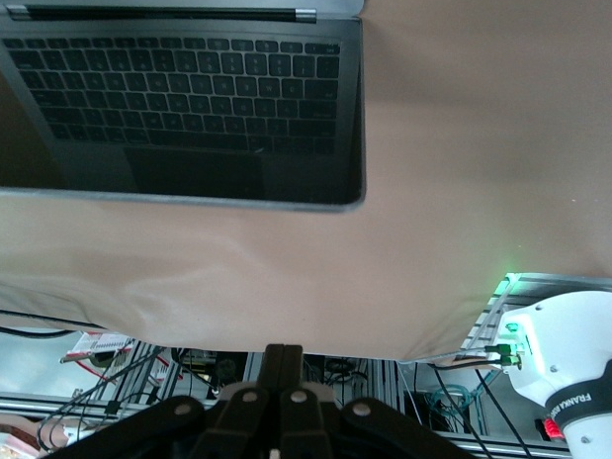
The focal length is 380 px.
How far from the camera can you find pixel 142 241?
492 millimetres

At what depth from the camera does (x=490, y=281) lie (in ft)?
1.597

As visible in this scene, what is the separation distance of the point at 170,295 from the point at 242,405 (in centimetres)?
50.4

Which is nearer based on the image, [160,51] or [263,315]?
[160,51]

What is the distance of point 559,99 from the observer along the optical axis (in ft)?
1.010

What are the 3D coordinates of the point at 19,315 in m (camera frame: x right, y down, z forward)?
(-0.503, 0.150, 0.671)

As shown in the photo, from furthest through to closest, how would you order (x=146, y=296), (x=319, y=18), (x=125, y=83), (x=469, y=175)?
(x=146, y=296)
(x=469, y=175)
(x=125, y=83)
(x=319, y=18)

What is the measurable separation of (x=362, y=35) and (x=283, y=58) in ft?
0.206

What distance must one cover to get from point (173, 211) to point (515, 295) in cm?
45.1

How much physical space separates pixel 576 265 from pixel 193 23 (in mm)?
484

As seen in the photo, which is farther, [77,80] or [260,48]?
[77,80]

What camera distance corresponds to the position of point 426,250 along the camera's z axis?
455 millimetres

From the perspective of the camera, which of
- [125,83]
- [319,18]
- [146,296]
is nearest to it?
[319,18]

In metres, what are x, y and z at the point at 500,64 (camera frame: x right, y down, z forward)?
(0.152, -0.128, 0.293)

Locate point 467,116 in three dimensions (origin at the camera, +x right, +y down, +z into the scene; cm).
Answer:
(13.9, -9.8, 32.7)

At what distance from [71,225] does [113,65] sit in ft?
0.827

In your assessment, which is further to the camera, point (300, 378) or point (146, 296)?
point (146, 296)

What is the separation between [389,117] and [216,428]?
296mm

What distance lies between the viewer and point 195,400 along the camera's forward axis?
4.55 inches

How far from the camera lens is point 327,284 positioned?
522 millimetres

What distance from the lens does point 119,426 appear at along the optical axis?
102 millimetres

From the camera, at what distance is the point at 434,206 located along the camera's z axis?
0.403 m

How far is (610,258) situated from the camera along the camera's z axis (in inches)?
17.20
